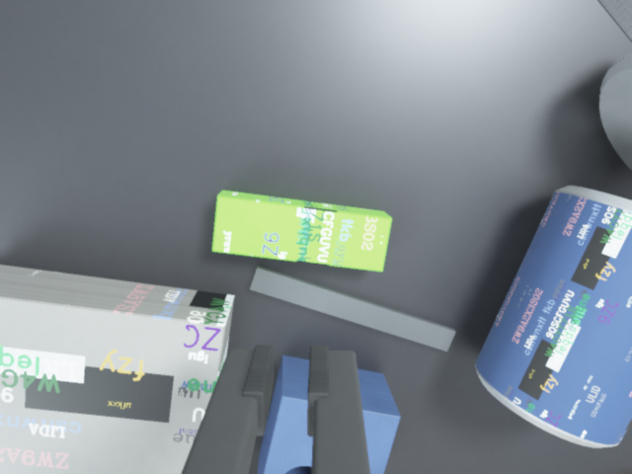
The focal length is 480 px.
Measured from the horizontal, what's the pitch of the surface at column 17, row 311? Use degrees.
0
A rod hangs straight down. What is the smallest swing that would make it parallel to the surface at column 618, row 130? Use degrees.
0
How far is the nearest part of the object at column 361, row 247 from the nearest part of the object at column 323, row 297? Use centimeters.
1.1
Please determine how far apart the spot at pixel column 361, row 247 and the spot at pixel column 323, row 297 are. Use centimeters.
4.2
